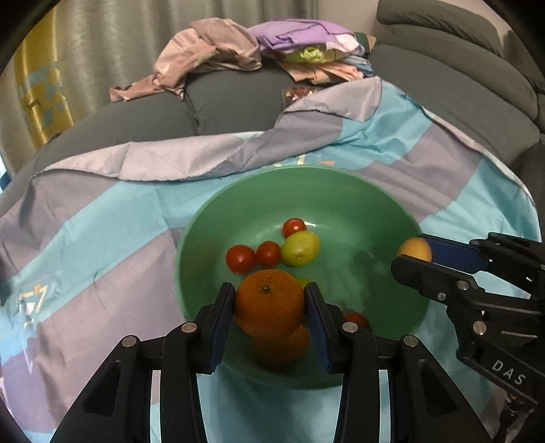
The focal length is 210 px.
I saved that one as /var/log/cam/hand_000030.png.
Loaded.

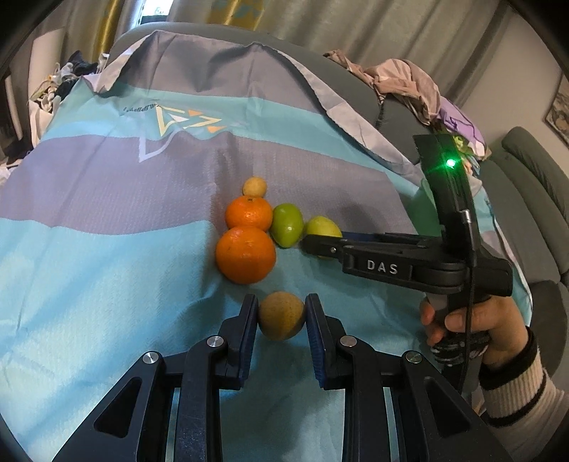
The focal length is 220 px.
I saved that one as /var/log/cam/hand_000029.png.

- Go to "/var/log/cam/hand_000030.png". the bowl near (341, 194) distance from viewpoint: 8.7 inches
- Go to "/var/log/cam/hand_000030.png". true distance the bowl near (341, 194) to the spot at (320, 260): 3.0 inches
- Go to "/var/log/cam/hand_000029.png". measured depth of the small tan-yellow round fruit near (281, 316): 4.2 inches
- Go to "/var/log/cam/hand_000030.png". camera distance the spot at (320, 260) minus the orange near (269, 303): 5.0 inches
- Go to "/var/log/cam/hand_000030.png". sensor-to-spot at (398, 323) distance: 5.0 inches
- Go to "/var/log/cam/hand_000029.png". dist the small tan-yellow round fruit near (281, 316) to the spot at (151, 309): 3.3 inches
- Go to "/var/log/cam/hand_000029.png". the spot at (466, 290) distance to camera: 3.9 inches
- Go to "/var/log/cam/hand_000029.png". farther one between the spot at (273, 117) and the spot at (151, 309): the spot at (273, 117)
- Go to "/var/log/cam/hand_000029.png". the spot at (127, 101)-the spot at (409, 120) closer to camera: the spot at (127, 101)
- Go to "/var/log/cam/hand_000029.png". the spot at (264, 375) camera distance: 4.5 inches
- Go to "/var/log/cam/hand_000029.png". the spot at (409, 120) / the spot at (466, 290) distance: 27.0 inches
